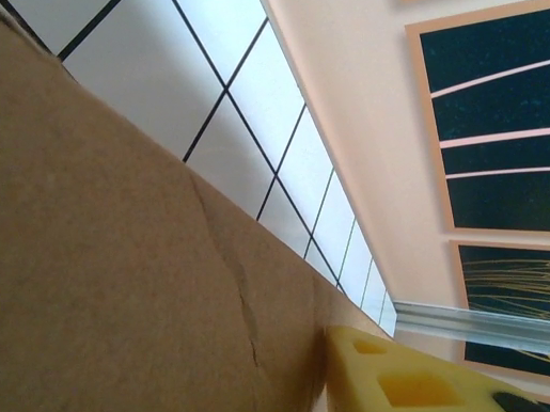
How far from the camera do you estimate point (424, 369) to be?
0.243 feet

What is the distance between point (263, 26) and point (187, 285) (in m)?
0.342

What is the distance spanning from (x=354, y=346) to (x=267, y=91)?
0.316 metres

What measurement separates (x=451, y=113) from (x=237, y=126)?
24.4cm

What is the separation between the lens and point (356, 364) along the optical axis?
7.5 cm

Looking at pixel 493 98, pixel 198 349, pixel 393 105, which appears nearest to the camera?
pixel 198 349

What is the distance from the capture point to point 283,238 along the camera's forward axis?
0.402 metres

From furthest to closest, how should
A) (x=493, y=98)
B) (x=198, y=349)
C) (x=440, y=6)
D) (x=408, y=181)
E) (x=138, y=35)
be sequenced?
(x=408, y=181) > (x=493, y=98) > (x=440, y=6) > (x=138, y=35) > (x=198, y=349)

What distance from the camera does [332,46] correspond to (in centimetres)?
41.7

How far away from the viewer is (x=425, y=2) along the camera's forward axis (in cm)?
36.1

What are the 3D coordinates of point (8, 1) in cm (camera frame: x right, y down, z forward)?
(-11.9, -9.1, 17.6)

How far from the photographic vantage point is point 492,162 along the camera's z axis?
485 mm

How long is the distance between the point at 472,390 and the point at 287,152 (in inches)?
13.78

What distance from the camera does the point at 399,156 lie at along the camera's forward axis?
20.34 inches

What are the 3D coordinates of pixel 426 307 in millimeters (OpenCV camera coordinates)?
(282, 190, 812)

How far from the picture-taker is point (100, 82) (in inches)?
8.66

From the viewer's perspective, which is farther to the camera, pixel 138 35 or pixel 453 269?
pixel 453 269

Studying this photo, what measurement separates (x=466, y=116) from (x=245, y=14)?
0.253m

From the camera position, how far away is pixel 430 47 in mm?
393

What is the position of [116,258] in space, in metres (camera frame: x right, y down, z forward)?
(-0.023, 0.008, 0.059)

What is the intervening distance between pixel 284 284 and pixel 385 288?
0.657 metres

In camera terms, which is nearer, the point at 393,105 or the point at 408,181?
the point at 393,105

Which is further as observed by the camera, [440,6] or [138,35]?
[440,6]
